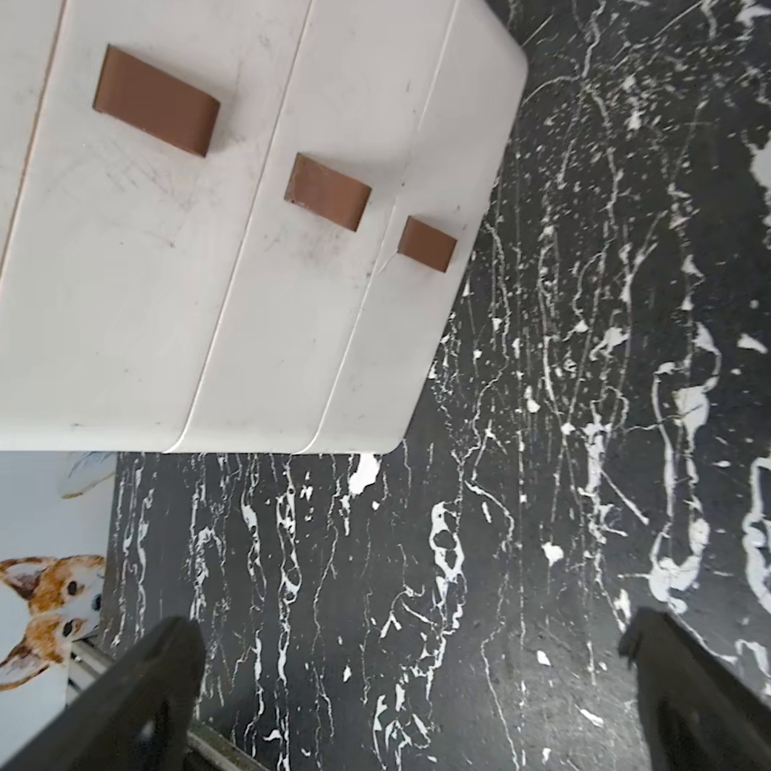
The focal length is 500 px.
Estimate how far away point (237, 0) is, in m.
0.184
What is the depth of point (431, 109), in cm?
26.6
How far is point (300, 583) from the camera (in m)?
0.393
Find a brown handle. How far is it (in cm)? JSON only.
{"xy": [157, 100], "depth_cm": 17.4}
